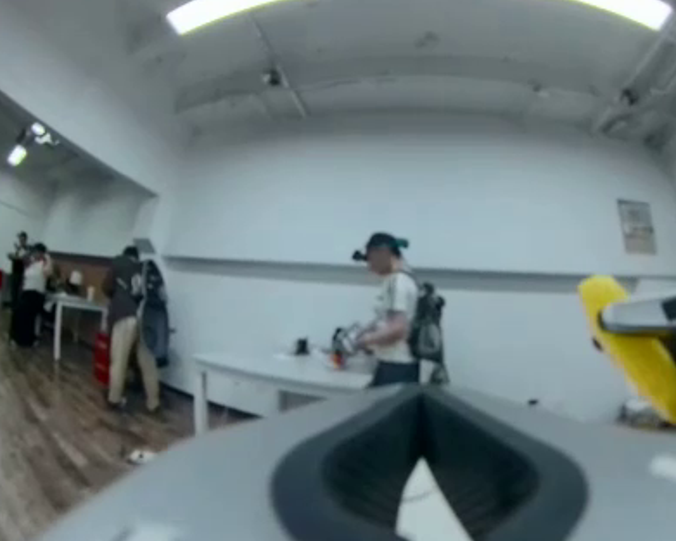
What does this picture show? A wide-angle view of a white-walled room with a wood-look floor, where several people stand at or near white tables, some wearing backpacks, with a dark gripper-like part in the foreground.
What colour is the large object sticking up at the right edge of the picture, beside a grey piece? Bright yellow
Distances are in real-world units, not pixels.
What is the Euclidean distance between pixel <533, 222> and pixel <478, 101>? Roughly 1.32 metres.
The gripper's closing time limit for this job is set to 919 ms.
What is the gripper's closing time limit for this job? The gripper's closing time limit is 919 ms.
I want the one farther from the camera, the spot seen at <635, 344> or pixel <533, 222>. Pixel <533, 222>.
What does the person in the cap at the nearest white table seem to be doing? Handling items at the table
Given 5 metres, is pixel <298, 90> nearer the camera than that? Yes.
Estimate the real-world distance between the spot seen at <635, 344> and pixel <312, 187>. Roughly 2.58 metres.
